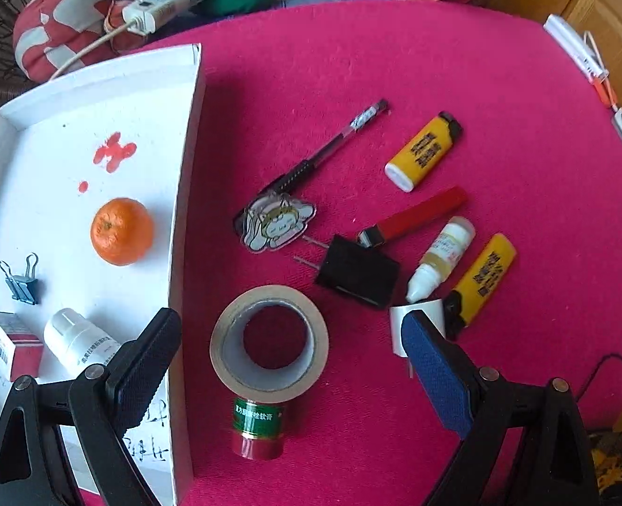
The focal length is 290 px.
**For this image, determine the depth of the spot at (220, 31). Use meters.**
It's about 0.211 m away.

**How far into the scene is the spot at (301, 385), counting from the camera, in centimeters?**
11.2 cm from the camera.

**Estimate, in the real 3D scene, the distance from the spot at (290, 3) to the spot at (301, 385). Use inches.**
16.4 in

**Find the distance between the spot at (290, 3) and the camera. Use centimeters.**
27.6 cm.

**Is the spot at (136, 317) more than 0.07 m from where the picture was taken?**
Yep

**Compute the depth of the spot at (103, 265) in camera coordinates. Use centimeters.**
15.5 cm.

